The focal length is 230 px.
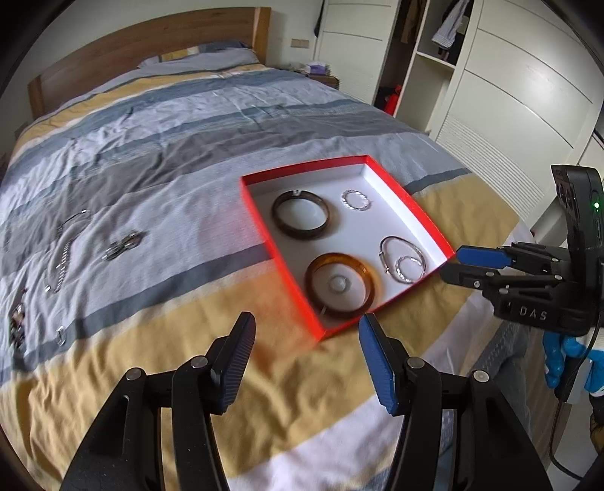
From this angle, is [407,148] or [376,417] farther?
[407,148]

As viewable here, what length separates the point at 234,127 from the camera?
0.43 m

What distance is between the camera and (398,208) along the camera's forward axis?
0.32m

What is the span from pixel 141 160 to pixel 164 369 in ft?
1.28

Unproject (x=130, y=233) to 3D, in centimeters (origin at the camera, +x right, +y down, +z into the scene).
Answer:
(-22.8, -3.0, 23.6)

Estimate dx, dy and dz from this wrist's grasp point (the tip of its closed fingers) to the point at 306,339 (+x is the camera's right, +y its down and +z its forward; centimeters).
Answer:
(0.0, 4.0, 7.2)

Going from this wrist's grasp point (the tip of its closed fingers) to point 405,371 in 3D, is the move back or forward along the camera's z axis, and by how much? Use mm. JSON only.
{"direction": "back", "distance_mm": 61}

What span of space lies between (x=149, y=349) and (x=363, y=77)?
1.81 m

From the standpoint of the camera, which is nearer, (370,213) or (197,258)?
(197,258)

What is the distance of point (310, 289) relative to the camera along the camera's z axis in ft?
0.75

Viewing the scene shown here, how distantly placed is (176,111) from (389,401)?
763 mm

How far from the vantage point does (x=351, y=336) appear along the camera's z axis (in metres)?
0.20

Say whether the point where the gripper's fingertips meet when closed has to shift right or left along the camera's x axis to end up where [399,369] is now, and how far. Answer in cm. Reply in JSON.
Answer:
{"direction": "right", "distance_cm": 3.2}

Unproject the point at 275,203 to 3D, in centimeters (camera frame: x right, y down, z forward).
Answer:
(-3.9, -6.7, 28.2)

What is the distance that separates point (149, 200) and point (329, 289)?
0.917 feet

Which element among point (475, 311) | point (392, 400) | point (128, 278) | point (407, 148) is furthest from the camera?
point (407, 148)

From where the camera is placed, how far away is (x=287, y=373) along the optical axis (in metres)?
0.18

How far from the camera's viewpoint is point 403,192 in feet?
0.98

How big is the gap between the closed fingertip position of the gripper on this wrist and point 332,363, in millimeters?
87

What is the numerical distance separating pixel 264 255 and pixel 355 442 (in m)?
0.21

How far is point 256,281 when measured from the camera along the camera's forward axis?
0.23m

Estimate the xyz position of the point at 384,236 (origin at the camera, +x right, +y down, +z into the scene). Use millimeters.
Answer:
(102, -27, 294)

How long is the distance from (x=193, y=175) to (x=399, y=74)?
1.71 metres

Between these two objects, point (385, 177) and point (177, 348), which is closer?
point (177, 348)

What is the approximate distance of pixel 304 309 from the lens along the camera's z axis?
200 millimetres

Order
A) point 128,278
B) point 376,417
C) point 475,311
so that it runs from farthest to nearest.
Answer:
point 475,311
point 128,278
point 376,417

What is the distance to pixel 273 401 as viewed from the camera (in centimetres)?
16.5
